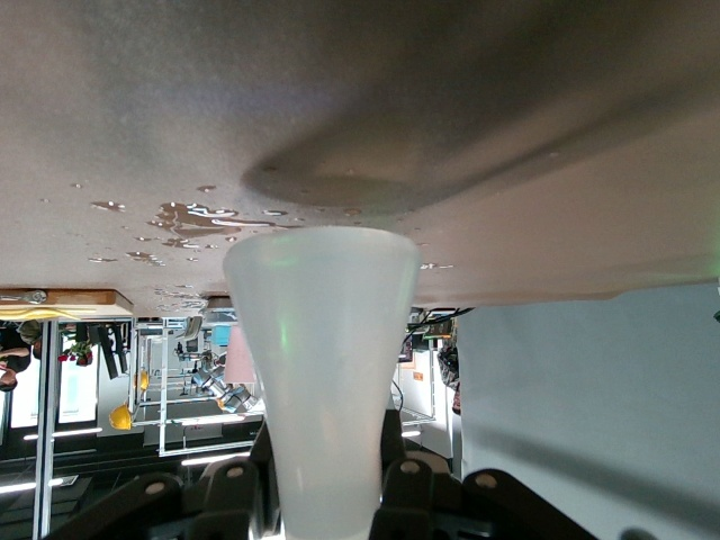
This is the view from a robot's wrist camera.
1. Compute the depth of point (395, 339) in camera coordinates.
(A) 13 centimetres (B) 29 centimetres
(A)
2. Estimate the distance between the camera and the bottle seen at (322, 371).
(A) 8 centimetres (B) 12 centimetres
(B)
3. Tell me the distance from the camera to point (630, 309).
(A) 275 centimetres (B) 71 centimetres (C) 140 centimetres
(C)
